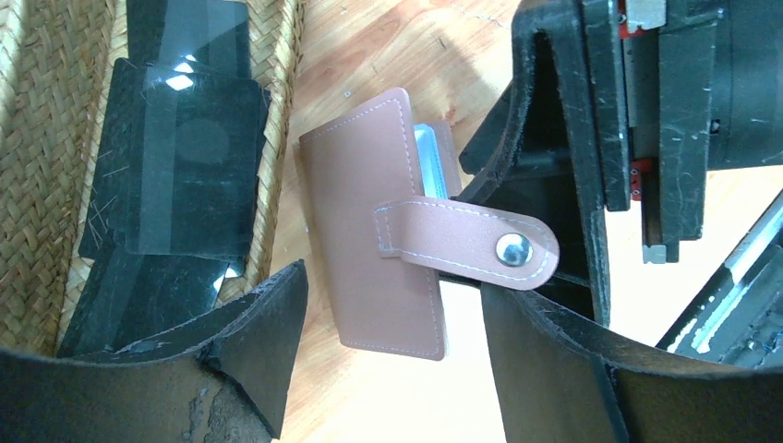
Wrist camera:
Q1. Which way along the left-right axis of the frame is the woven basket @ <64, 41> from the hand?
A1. Left.

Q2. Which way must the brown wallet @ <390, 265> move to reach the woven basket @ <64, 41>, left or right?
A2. Left.

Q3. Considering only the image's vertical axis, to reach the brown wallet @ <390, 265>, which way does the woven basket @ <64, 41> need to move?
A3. Down.

